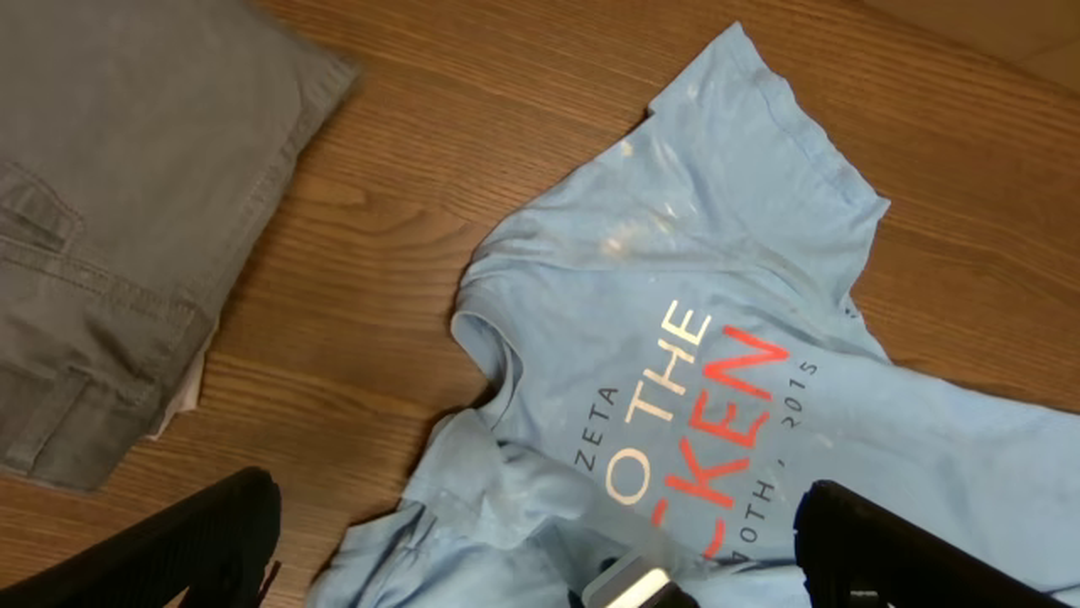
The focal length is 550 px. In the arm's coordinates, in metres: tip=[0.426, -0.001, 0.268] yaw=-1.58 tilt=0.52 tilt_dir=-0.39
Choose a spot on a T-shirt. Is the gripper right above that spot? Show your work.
T-shirt: at (665, 336)
Spot straight below the gripper: (454, 366)
Gap right in the picture ≈ 0.146 m
Gap up in the picture ≈ 0.019 m
Picture right, in the arm's axes = (cos(yaw), sin(yaw)) = (cos(-1.58), sin(-1.58)) = (-0.009, -1.000)
Picture up, in the arm's axes = (-sin(yaw), cos(yaw)) = (1.000, -0.009)
Move = gap right × picture right + gap up × picture up = 0.146 × (-0.009, -1.000) + 0.019 × (1.000, -0.009) = (0.018, -0.146) m
Goal = tip + move = (0.426, -0.001) + (0.018, -0.146) = (0.444, -0.147) m
Length of the move = √(0.018² + (-0.146)²) = 0.147 m
Lined up (within 0.02 m)? 0.147 ≥ 0.02, so no
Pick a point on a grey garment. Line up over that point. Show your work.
Grey garment: at (171, 98)
Spot straight below the gripper: (454, 366)
Gap right in the picture ≈ -0.143 m
Gap up in the picture ≈ 0.137 m
Picture right, in the arm's axes = (cos(yaw), sin(yaw)) = (cos(-1.58), sin(-1.58)) = (-0.009, -1.000)
Picture up, in the arm's axes = (-sin(yaw), cos(yaw)) = (1.000, -0.009)
Move = gap right × picture right + gap up × picture up = -0.143 × (-0.009, -1.000) + 0.137 × (1.000, -0.009) = (0.138, 0.142) m
Goal = tip + move = (0.426, -0.001) + (0.138, 0.142) = (0.564, 0.141) m
Length of the move = √(0.138² + 0.142²) = 0.198 m
Lined up before moving (within 0.02 m)? 0.198 ≥ 0.02, so no
